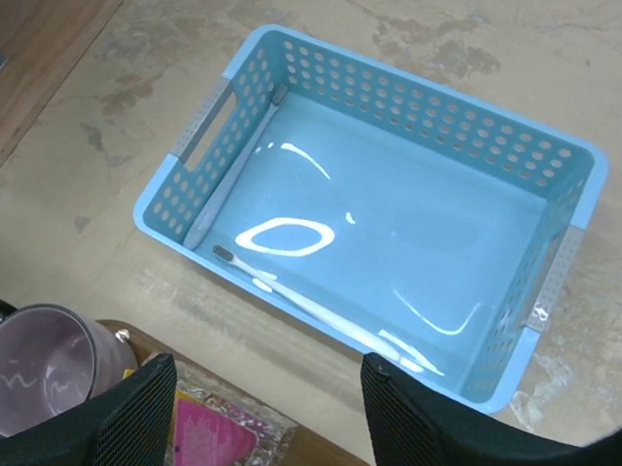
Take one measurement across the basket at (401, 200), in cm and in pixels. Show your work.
True span ≈ 29.7 cm
Opposite edges: (196, 112), (559, 290)
Span in pixels = √((559 - 196)² + (290 - 112)²) = 404 px
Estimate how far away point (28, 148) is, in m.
0.533
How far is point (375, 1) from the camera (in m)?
0.534
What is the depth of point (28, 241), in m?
0.496
